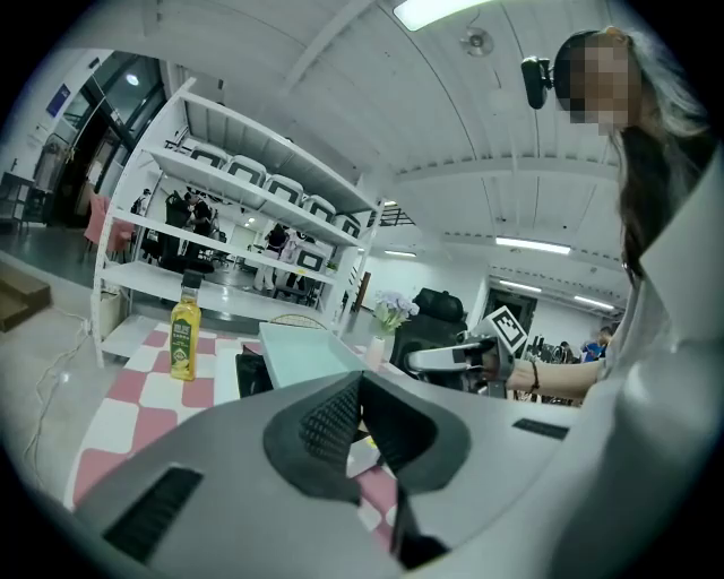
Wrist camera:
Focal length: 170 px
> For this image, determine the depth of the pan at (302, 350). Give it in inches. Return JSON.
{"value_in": 12.0}
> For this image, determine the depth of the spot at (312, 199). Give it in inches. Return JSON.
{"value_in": 50.7}
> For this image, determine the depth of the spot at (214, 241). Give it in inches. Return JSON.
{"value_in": 31.9}
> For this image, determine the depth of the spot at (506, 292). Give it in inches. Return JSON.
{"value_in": 168.8}
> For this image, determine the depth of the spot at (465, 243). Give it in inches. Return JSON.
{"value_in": 127.9}
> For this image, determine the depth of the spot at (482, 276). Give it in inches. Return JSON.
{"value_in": 142.6}
